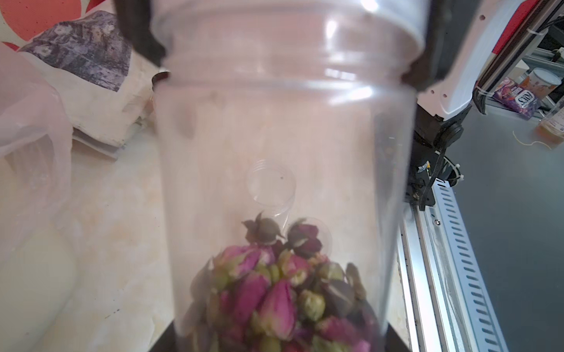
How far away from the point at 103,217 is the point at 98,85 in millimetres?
211

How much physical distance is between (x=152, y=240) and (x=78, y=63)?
31.1 centimetres

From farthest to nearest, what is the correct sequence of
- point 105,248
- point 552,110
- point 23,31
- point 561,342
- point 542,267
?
point 552,110, point 23,31, point 542,267, point 561,342, point 105,248

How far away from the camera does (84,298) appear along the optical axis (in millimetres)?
297

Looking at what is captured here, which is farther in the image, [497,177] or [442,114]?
[497,177]

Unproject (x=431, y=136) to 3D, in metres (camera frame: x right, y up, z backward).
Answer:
(0.238, 0.060, -0.414)

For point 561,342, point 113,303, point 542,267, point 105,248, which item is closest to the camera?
point 113,303

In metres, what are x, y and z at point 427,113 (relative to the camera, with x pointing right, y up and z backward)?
(0.224, 0.092, -0.398)

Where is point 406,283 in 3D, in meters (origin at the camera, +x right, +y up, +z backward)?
(0.175, -0.140, -0.380)

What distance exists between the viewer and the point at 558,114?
637 mm

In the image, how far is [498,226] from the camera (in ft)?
1.54

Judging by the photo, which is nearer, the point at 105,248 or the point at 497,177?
the point at 105,248

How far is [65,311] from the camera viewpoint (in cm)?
28.8

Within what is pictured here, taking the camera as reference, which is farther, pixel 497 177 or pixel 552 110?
pixel 552 110

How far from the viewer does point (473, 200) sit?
49.5cm

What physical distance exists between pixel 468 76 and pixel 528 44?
4.88 inches

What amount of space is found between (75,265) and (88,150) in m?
0.18

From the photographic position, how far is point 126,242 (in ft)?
1.11

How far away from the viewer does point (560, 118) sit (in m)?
0.64

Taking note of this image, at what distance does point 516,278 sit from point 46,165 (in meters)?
0.59

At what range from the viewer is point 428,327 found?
1.145 ft

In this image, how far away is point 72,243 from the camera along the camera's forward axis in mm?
326

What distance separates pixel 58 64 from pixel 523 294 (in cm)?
78.7
